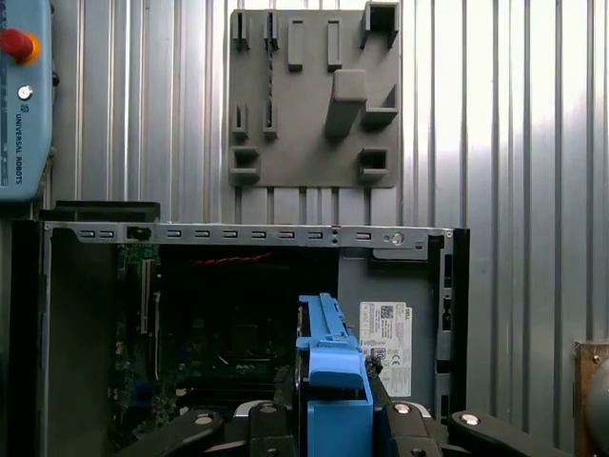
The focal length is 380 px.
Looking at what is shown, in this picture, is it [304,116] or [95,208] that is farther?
[304,116]

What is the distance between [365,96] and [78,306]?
0.328 meters

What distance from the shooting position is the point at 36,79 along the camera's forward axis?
422mm

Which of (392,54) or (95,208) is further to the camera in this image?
(392,54)

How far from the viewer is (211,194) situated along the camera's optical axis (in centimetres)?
46.3

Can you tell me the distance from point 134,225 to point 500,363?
0.443m

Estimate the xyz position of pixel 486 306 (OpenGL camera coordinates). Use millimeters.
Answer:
(224, -90, -461)

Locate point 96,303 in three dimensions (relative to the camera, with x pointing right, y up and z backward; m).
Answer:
(-0.224, -0.076, -0.402)

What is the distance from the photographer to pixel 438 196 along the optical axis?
0.462m

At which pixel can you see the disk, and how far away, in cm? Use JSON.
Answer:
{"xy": [329, 371], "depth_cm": 12.3}

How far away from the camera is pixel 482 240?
461 millimetres

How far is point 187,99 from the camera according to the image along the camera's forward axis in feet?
1.523

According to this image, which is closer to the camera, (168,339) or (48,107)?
(168,339)

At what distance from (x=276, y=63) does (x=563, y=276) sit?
43.9 centimetres

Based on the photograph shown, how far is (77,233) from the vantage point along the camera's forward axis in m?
0.291

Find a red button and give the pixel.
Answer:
[15,44]

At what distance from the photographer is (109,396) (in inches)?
17.04

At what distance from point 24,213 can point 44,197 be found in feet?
0.104

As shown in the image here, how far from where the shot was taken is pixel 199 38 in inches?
18.30
